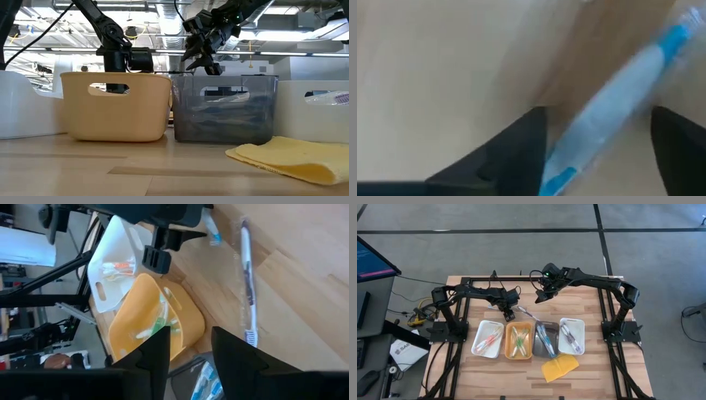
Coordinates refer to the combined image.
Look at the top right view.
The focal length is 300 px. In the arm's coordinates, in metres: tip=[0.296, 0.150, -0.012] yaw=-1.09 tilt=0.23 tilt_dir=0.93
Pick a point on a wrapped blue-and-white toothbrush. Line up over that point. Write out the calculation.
Wrapped blue-and-white toothbrush: pixel (617, 101)
Spot straight below the gripper: (604, 114)
Error right in the image ≈ 0.005 m
Error up in the image ≈ 0.007 m
Image right, in the arm's axes = (cos(yaw), sin(yaw)) = (cos(-1.09), sin(-1.09)) = (0.462, -0.887)
Image up, in the arm's axes = (-sin(yaw), cos(yaw)) = (0.887, 0.462)
Move = error right × image right + error up × image up = 0.005 × (0.462, -0.887) + 0.007 × (0.887, 0.462) = (0.009, -0.001) m
New position = tip + move = (0.296, 0.150) + (0.009, -0.001) = (0.305, 0.149) m
Length of the move = √(0.009² + (-0.001)²) = 0.009 m
Lined up already (within 0.02 m)? 0.009 < 0.02, so yes
